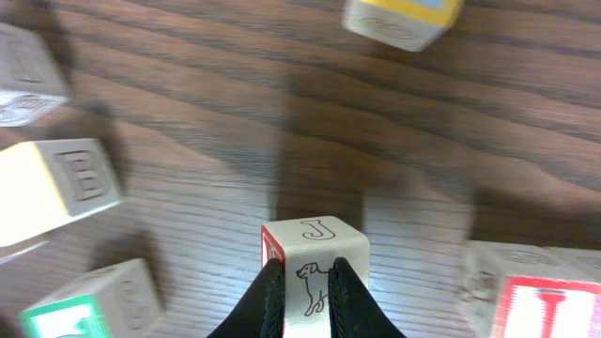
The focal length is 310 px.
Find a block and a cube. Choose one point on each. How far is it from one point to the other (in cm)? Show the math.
Block: at (57, 176), depth: about 10.5 cm
Cube: at (34, 92), depth: about 11.2 cm
Gap across the image: about 3.4 cm
Depth gap = 11.2 - 10.5 = 0.7 cm
Total distance = sqrt(gap across the image^2 + depth gap^2) = sqrt(3.4^2 + 0.7^2) = 3.5 cm
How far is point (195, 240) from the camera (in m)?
0.133
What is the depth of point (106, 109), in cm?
12.8
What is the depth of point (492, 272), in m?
0.102
